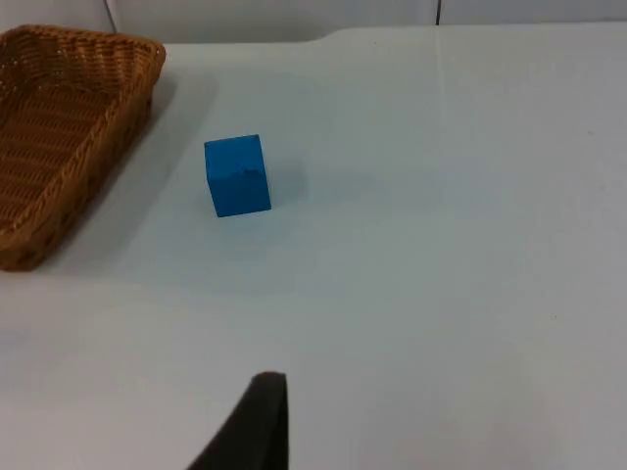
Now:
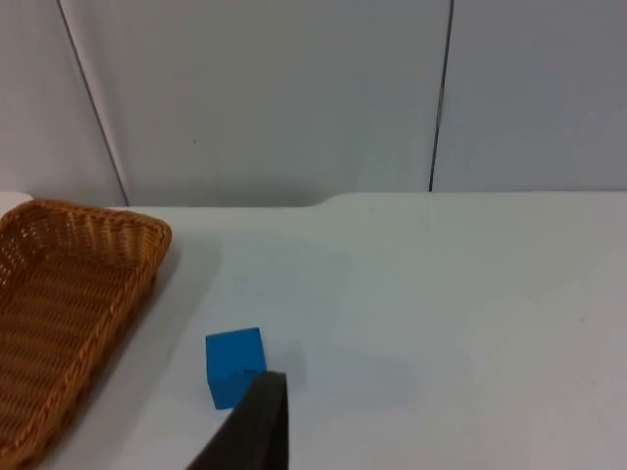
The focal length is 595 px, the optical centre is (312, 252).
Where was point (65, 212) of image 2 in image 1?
[55, 37]
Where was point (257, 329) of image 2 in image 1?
[256, 136]
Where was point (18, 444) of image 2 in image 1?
[15, 226]
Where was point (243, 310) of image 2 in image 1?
[242, 134]
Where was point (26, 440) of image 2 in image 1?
[24, 224]
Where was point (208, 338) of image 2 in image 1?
[207, 144]
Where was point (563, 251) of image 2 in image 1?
[574, 75]
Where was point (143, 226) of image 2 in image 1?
[136, 47]
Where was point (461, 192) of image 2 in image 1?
[470, 25]
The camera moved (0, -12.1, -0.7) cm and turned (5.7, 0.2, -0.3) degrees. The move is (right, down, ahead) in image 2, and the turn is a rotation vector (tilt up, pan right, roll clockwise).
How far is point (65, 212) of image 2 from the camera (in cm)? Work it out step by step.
Same point in image 1: (55, 37)
Lens distortion: small
With the camera's turn undone = (55, 37) rotated by (-5.7, -0.2, 0.3) degrees = (61, 100)
Parallax in y = 100 - 212 = -112 px
Pixels from centre = 100 - 252 = -152 px
Depth = (focal length × move down - pixels from centre × move ahead) / parallax = (595 × (-12.1) - (-152) × (-0.7)) / (-112) = (-7199.5 - 106.4) / (-112) = -7305.9 / (-112) = 65.2 cm
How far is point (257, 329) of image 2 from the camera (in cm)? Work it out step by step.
Same point in image 1: (256, 136)
Lens distortion: small
With the camera's turn undone = (256, 136) rotated by (-5.7, -0.2, 0.3) degrees = (255, 196)
Parallax in y = 196 - 329 = -133 px
Pixels from centre = 196 - 252 = -56 px
Depth = (focal length × move down - pixels from centre × move ahead) / parallax = (595 × (-12.1) - (-56) × (-0.7)) / (-133) = (-7199.5 - 39.2) / (-133) = -7238.7 / (-133) = 54.4 cm
